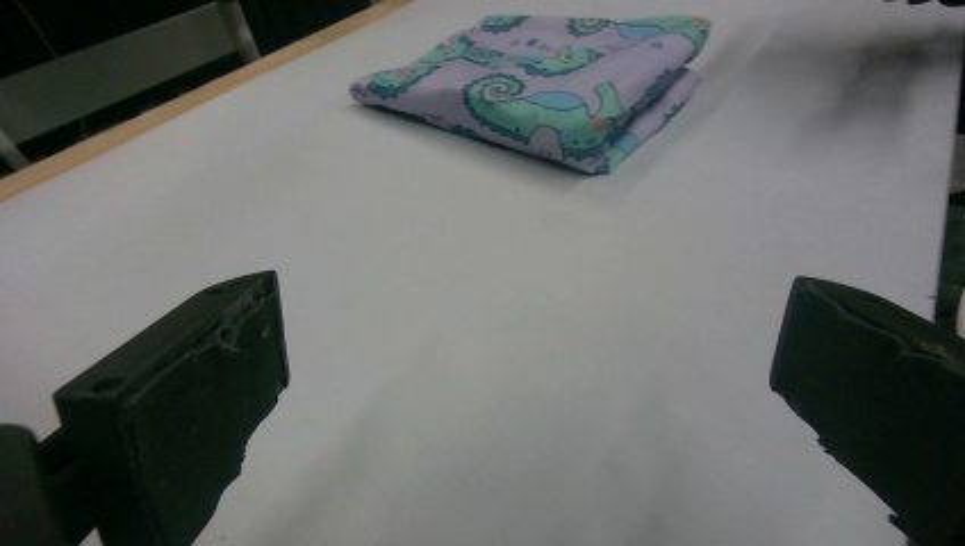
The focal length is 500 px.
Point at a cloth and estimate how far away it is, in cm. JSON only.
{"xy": [547, 73], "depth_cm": 30.1}
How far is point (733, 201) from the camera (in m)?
0.254
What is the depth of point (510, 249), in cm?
24.6
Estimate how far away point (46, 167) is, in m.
0.412
